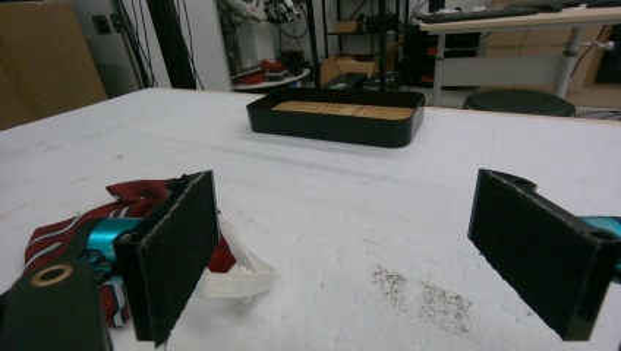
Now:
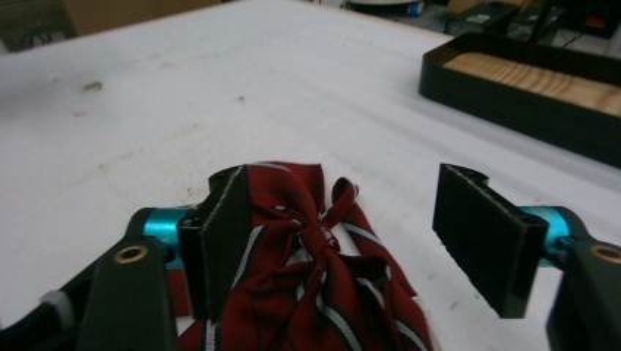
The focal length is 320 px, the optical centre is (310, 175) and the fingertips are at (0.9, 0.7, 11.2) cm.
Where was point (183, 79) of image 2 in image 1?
[69, 154]
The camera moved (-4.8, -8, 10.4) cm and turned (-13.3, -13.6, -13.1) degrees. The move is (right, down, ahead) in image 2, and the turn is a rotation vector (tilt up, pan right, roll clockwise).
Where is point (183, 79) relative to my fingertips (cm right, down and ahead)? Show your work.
In image 1: (69, 154)
Lens distortion: small
Without the rotation = (69, 154) rotated by (13.3, 13.6, 13.1) degrees = (179, 42)
Shift in y = 42 - 79 = -37 px
Pixels from centre = 42 - 175 = -133 px
Depth = (focal length * move down - pixels from centre * move ahead) / shift = (320 * (-8) - (-133) * 10.4) / (-37) = (-2560 - (-1383.2)) / (-37) = -1176.8 / (-37) = 31.8 cm
Right of the camera = (x - centre x) * depth / focal length = (183 - 310) * 31.8 / 320 = -12.6 cm
Down from the camera = (y - centre y) * depth / focal length = (79 - 175) * 31.8 / 320 = -9.5 cm
From the fingertips = (right, down, depth) - fingertips = (-12.6, -9.5, 31.8) - (0.9, 0.7, 11.2) = (-13.5, -10.2, 20.6) cm
If I closed now, would that point be between the fingertips? no
